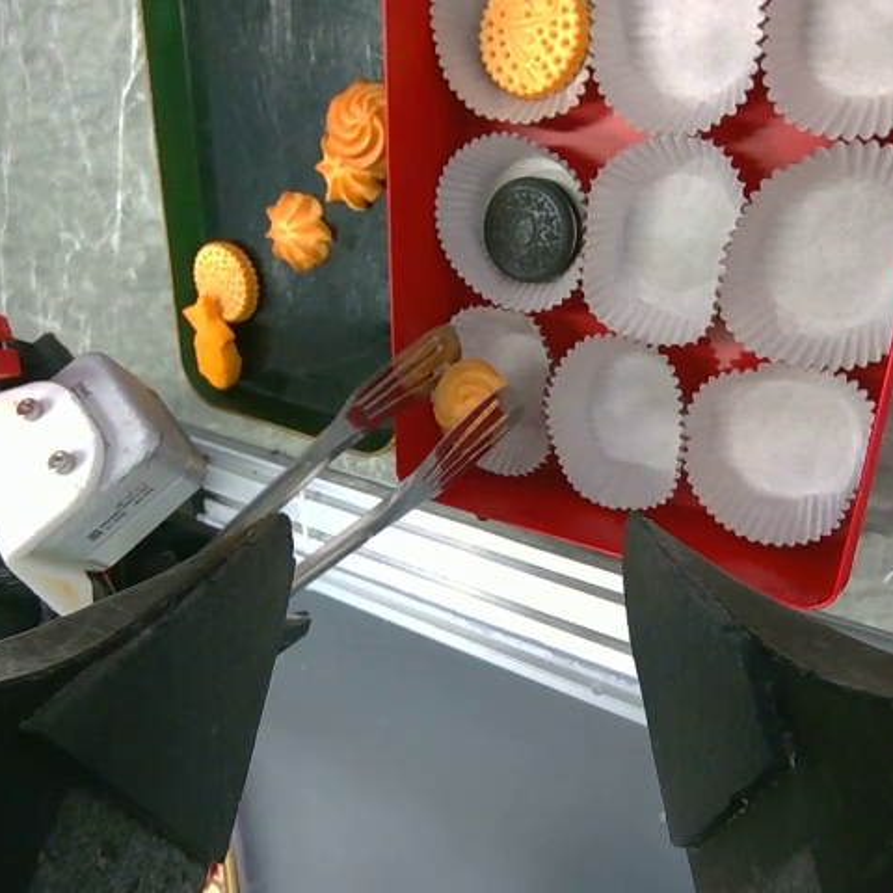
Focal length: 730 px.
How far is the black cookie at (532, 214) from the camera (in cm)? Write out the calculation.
True size ≈ 4.5 cm
Opposite edges: (532, 177), (532, 281)
Size in the image = 281 − 177 = 104 px
Distance = focal length × true size / size in the image = 730 × 4.5 / 104 = 31.6 cm
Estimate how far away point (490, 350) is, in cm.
35.2
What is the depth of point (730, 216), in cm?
29.2
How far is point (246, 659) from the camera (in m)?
0.120
